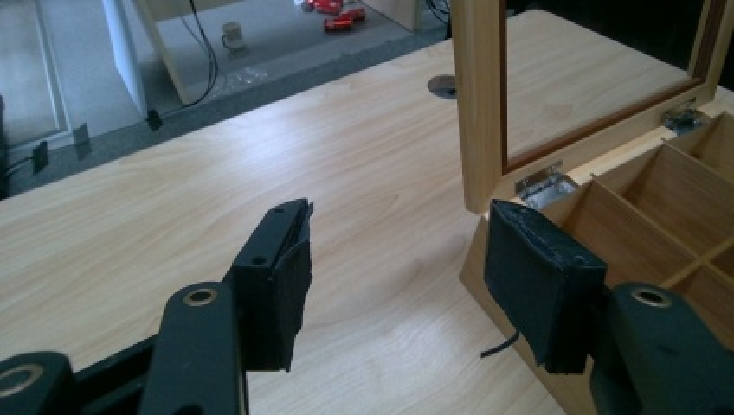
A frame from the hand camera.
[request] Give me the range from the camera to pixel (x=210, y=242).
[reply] About 29.2 centimeters from the camera.
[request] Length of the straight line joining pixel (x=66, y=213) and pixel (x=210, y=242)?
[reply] About 13.4 centimeters, straight-line.
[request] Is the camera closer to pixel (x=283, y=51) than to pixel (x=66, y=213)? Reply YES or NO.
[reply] NO
